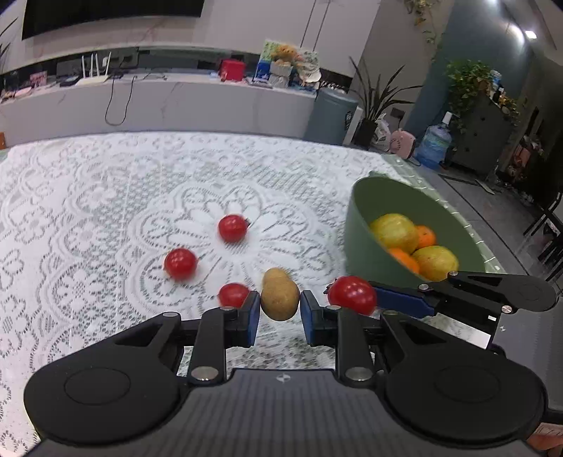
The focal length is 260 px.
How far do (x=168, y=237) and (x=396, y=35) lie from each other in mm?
2232

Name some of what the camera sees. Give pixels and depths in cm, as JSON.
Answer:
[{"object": "small brown fruit", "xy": [280, 295], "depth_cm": 14.4}, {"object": "worktop", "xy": [88, 196], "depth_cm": 27.7}, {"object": "green bowl", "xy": [361, 225], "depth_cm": 23.6}, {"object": "red tomato", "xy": [352, 294], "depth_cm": 16.6}]

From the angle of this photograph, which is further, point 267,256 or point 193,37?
point 193,37

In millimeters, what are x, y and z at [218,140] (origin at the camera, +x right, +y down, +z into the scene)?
(-123, -182, 471)

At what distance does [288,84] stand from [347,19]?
0.70m

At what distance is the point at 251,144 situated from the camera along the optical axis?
0.49m

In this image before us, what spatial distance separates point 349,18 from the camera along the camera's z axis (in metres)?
1.34

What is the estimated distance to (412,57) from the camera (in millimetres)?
1637

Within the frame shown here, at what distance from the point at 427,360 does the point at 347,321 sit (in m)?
0.04

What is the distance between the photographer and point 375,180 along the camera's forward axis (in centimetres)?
32.4

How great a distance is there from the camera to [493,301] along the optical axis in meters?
0.11

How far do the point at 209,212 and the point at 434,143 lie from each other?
2.37m

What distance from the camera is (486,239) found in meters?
1.46

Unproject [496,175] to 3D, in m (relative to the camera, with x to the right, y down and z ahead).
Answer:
(3.111, -0.864, 2.802)

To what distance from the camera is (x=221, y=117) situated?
4.625 ft

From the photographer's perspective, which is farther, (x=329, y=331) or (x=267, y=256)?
(x=267, y=256)

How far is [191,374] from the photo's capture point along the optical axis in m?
0.06

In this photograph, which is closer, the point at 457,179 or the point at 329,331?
the point at 329,331
